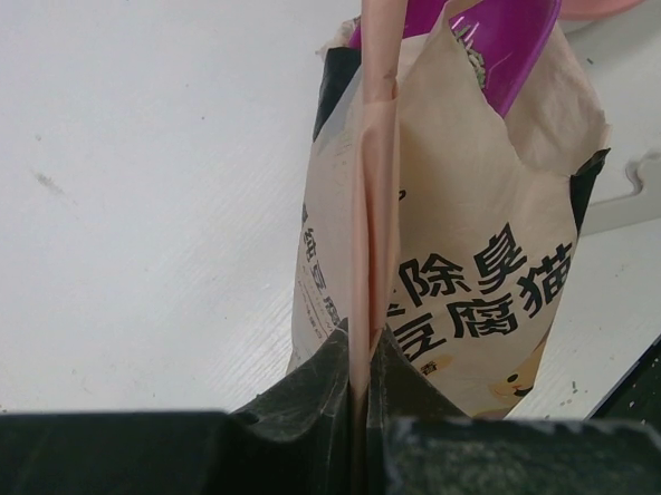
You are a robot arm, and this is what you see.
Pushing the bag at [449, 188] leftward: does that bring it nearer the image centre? Yes.
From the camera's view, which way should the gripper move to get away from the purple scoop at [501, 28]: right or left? Left.
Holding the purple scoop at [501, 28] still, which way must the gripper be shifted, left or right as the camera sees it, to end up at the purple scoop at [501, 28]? Right.
